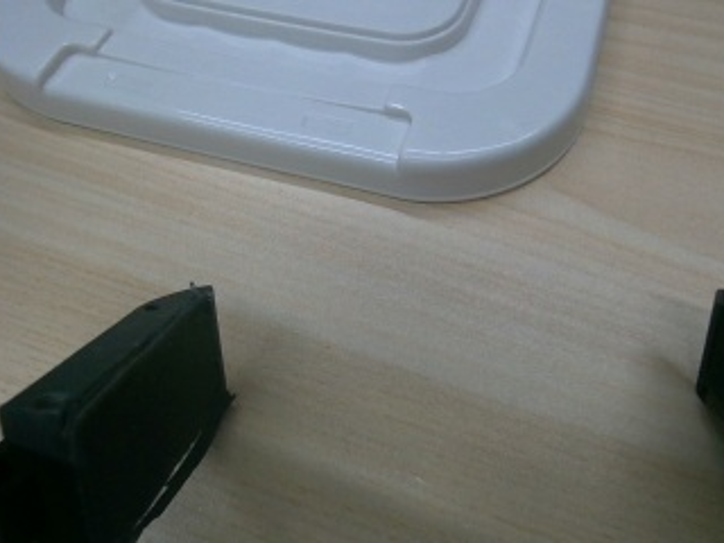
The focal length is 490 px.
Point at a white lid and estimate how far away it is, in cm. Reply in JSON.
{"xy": [410, 98], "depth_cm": 11.6}
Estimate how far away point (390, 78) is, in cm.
12.8
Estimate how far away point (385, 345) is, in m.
0.10
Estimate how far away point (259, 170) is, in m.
0.12
